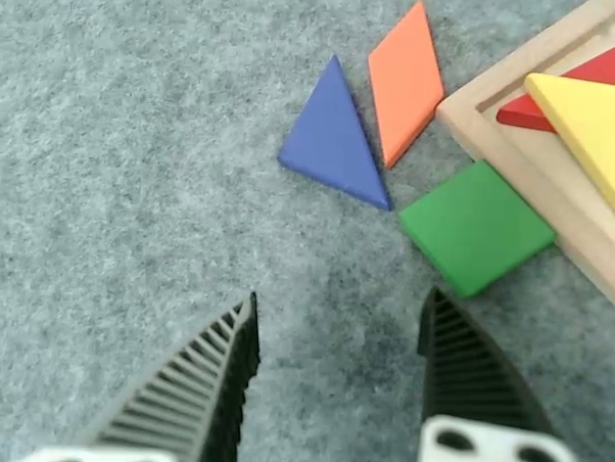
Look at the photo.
Question: Calculate the distance from the green square near x=476, y=226 to the point at x=572, y=202.
1: 1.9in 2: 1.3in
Answer: 2

Question: depth from camera for the point at x=492, y=335
1: 5.9in 2: 9.2in
Answer: 1

Question: Taking 16in as the threshold, is the blue triangle near x=333, y=139 beyond it from the camera?
1: Yes 2: No
Answer: 2

Question: Tell me how far it is between the orange parallelogram near x=405, y=83 and the blue triangle near x=333, y=139.
1: 0.8in 2: 1.3in
Answer: 2

Question: For this image, determine the depth of the green square near x=476, y=226.
1: 2.7in 2: 6.0in 3: 1.2in 4: 13.0in
Answer: 2

